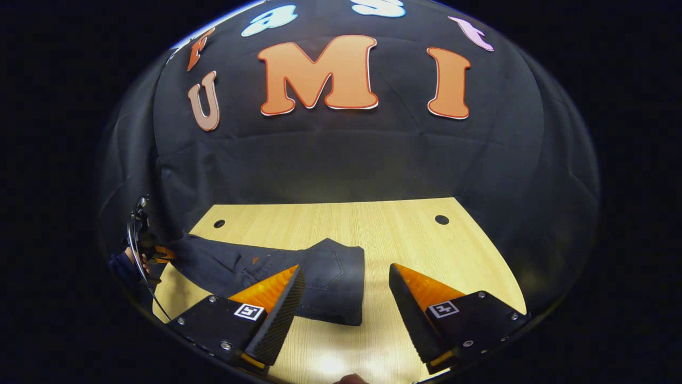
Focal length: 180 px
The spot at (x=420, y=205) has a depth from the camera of 62.3 cm.
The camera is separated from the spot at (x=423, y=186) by 61.4 cm.
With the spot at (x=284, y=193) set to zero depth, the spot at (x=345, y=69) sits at -29.8 cm.
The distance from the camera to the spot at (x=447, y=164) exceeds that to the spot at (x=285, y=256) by 12.4 cm.
